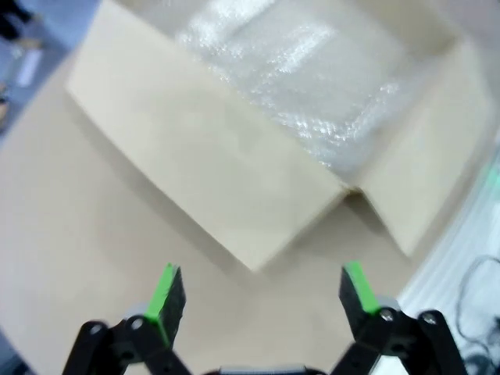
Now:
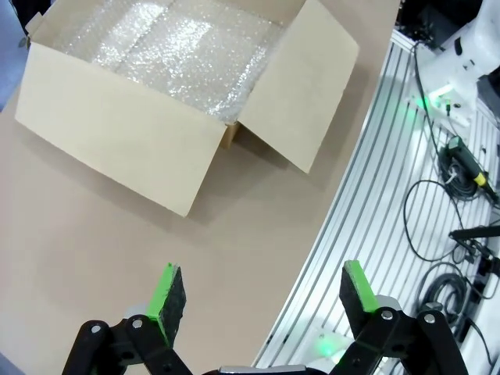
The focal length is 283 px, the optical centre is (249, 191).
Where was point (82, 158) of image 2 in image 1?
[143, 167]
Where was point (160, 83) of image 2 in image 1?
[258, 91]
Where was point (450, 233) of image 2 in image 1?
[494, 316]
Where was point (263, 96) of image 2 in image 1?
[398, 164]
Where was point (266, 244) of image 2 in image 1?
[334, 315]
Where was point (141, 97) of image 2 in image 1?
[241, 117]
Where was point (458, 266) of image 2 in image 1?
[489, 348]
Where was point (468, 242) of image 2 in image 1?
out of view
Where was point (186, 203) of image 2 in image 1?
[263, 261]
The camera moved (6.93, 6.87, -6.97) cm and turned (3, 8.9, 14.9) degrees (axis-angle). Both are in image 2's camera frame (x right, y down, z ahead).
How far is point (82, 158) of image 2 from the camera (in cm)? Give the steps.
In image 1: (143, 167)
Lens distortion: too large to triangulate
Depth ≈ 34.0 cm
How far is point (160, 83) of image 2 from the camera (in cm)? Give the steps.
In image 1: (258, 91)
Lens distortion: too large to triangulate
Depth ≈ 39.7 cm
